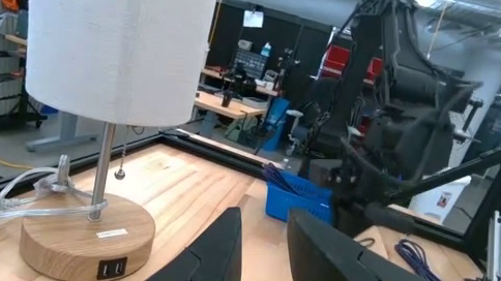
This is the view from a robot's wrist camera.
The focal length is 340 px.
In gripper coordinates, how is the small label located at 119,231 offset from the fingertips? Measure in cm.

Left by 14.0 cm; down by 14.0 cm; forward by 22.7 cm

